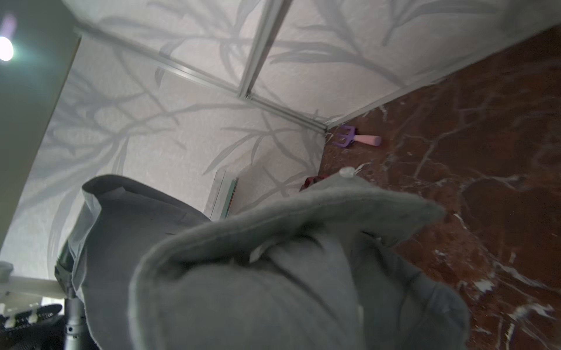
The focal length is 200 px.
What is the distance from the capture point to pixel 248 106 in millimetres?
827

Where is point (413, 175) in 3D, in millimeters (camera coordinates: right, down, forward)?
(305, -2, 428)

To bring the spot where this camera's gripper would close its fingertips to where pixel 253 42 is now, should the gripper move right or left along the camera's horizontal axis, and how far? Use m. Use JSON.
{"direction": "left", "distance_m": 0.050}

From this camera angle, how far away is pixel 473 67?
37.2cm

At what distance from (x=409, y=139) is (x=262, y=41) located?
418mm

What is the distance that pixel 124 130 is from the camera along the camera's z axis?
2.287ft

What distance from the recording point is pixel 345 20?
16.23 inches

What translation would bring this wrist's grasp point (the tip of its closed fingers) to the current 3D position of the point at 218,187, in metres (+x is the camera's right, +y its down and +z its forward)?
(-0.216, -0.006, 0.689)

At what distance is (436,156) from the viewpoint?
0.393 metres

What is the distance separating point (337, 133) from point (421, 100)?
31.2 cm

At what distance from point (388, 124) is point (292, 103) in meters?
0.377

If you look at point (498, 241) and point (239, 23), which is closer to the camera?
point (498, 241)

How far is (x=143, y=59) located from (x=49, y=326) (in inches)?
29.96

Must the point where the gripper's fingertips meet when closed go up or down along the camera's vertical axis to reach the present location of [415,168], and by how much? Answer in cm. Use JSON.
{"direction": "up", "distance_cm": 6.6}

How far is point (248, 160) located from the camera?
825 millimetres

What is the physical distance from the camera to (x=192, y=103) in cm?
76.3

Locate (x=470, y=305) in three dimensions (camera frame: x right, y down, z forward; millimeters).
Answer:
(290, 178, 289)

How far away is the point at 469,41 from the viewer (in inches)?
15.00

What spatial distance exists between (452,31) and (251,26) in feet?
1.386

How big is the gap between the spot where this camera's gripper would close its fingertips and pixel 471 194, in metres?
0.400

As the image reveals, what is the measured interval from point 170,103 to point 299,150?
548 millimetres

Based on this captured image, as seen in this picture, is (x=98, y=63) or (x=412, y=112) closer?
(x=412, y=112)

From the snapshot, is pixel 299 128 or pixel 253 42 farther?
pixel 299 128

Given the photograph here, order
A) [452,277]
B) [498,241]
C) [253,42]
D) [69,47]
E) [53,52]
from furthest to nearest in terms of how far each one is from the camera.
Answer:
[69,47] → [53,52] → [253,42] → [452,277] → [498,241]

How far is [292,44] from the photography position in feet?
1.673

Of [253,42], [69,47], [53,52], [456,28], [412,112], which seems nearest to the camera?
[456,28]

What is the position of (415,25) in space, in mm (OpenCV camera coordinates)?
(276, -275, 383)
